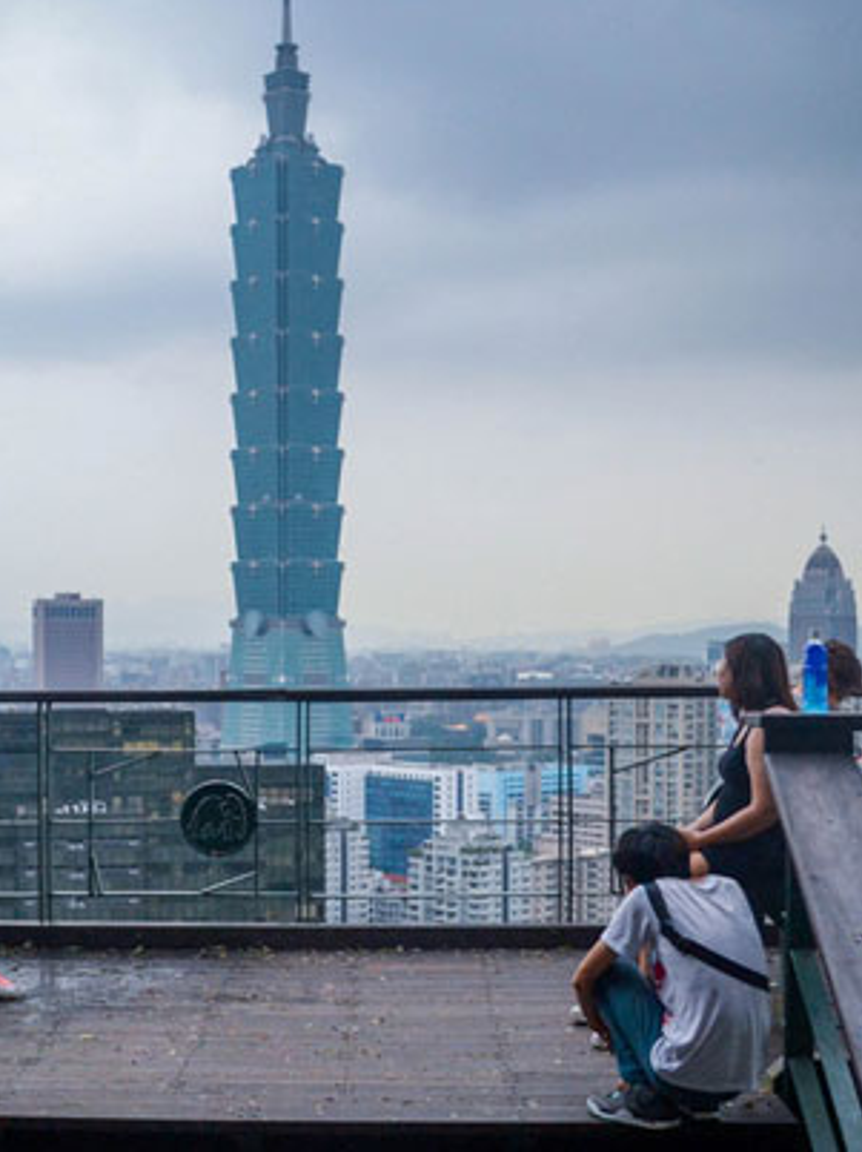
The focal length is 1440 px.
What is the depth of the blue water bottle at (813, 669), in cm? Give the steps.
Endpoints: (815, 637), (815, 712)
Actual span ≈ 23.7 cm
Span in the image = 712 - 637 = 75 px
Depth = focal length * actual span / span in the image = 1440 * 23.7 / 75 = 455.0 cm
